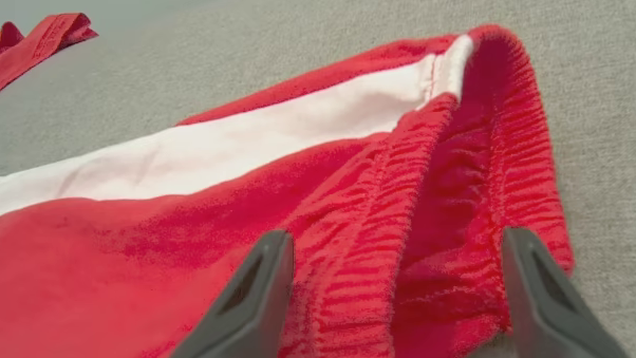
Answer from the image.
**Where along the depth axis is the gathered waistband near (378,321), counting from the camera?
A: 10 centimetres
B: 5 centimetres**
A

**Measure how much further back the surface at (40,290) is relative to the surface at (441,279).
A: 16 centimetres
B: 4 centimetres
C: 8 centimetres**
C

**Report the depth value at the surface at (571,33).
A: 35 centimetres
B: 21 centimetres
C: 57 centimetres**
B

